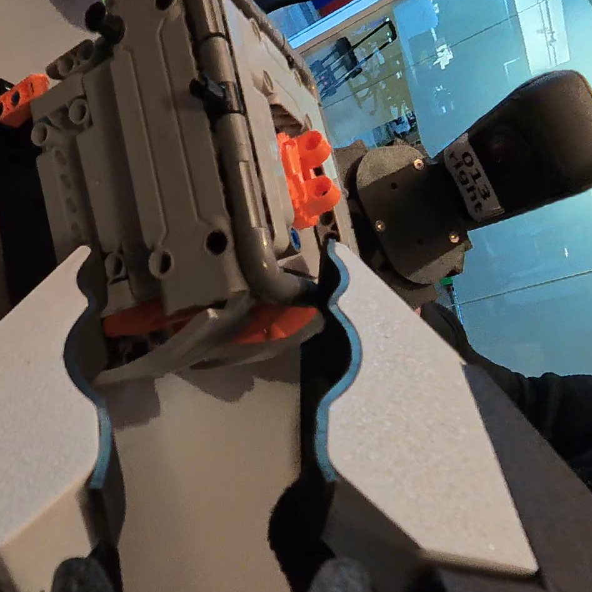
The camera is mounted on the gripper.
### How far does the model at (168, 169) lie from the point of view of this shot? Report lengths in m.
It's 0.125m away.

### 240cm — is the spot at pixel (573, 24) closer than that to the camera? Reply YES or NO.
NO

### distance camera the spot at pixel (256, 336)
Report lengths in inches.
It's 5.9in away.

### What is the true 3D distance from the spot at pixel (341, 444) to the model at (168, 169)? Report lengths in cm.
About 8.3cm.

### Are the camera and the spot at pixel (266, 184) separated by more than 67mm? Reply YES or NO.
YES

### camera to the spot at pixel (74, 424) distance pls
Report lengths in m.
The camera is 0.074m from the spot at pixel (74, 424).

